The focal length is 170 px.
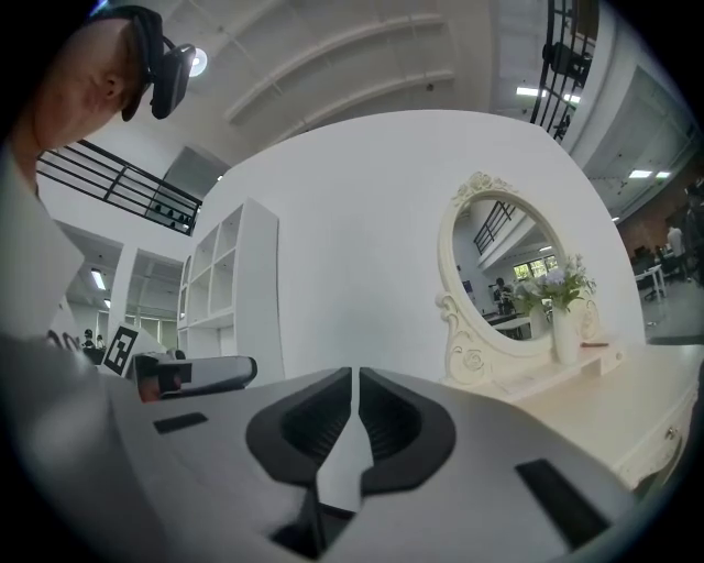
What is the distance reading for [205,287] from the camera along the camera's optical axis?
1.01m

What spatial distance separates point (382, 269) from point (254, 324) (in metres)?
0.61

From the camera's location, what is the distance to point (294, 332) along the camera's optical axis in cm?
75.9

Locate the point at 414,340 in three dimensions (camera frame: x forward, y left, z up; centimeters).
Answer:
(56.6, -21.8, -20.7)

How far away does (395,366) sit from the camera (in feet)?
1.86

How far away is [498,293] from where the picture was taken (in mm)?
494

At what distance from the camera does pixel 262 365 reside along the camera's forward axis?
2.114 ft

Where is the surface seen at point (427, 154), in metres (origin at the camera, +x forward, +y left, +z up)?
(0.700, -0.385, 0.678)

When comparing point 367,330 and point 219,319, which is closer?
point 367,330

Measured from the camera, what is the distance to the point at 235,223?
2.977 feet

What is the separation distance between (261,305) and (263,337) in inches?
6.01

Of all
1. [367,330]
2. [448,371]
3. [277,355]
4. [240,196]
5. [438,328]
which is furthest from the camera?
[240,196]

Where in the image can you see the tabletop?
(639,401)

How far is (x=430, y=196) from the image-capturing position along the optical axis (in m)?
0.65

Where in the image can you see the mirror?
[515, 279]

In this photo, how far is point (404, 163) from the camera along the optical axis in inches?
29.09

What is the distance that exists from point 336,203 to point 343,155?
41.3 cm

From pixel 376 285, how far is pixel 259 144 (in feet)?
18.98
